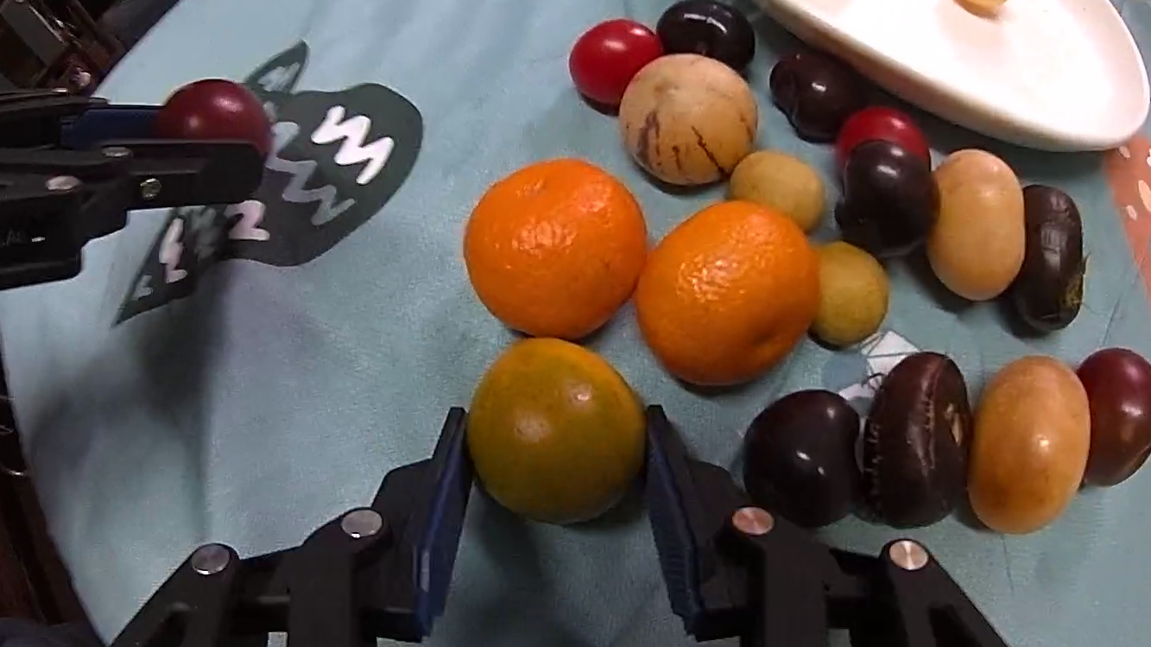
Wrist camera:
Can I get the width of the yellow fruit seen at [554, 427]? 0.038 meters.
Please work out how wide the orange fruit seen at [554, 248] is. 0.042 meters.
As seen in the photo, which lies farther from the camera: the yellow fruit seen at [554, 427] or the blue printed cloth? The blue printed cloth.
